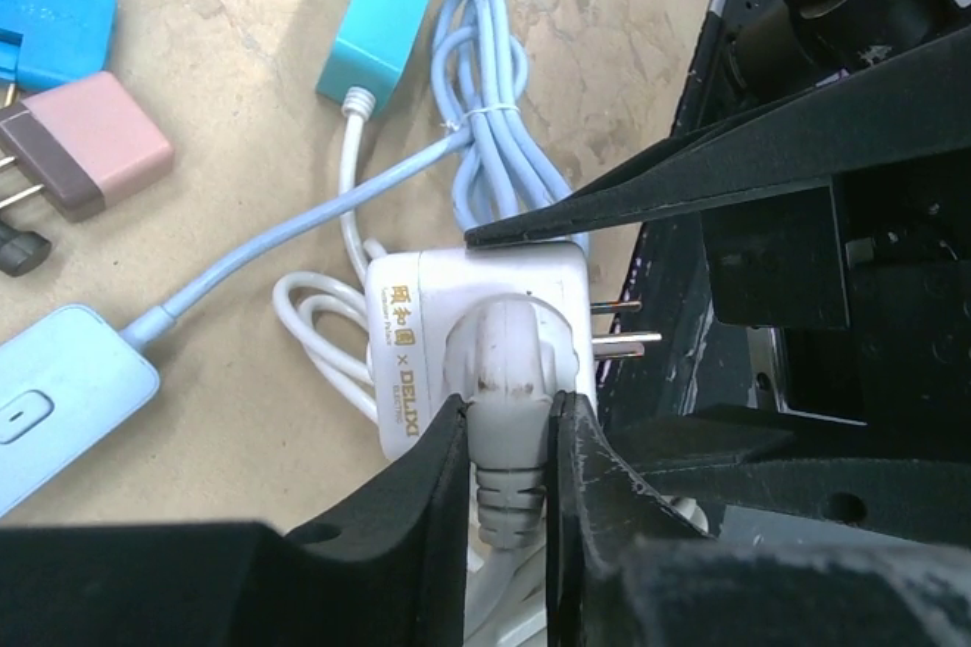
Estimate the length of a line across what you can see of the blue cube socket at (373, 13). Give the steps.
Real size ≈ 3.1 cm
Endpoints: (349, 4), (417, 31)
Size in the image = √((417 − 349)² + (31 − 4)²) = 73 px
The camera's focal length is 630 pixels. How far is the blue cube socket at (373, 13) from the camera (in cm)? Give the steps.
Depth = focal length × real size / size in the image = 630 × 3.1 / 73 = 26.8 cm
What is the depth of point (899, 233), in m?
0.136
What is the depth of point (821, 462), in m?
0.135
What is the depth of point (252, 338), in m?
0.274
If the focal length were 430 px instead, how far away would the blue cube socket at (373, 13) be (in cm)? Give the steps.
Depth = focal length × real size / size in the image = 430 × 3.1 / 73 = 18.3 cm
